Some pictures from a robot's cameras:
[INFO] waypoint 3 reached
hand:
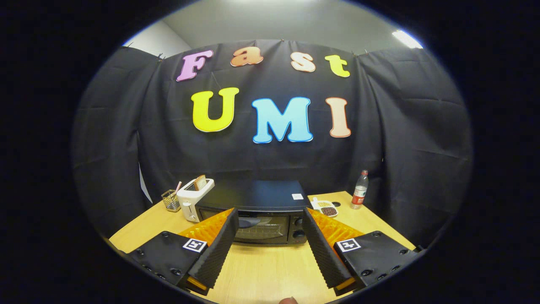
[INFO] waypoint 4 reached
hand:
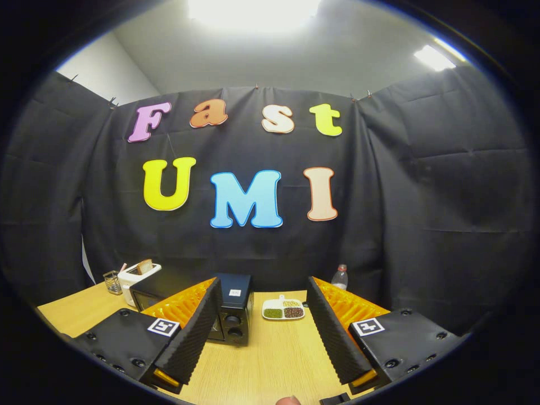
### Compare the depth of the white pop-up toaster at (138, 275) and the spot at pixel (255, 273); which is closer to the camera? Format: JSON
{"estimate": "white pop-up toaster at (138, 275)"}

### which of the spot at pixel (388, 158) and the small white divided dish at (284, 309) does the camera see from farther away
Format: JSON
{"estimate": "spot at pixel (388, 158)"}

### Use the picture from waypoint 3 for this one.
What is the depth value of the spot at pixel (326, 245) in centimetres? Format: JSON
{"estimate_cm": 7.3}

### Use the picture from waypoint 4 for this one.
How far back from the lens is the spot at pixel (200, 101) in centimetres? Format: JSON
{"estimate_cm": 98.1}

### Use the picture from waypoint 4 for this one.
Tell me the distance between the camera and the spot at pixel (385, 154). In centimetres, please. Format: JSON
{"estimate_cm": 93.4}

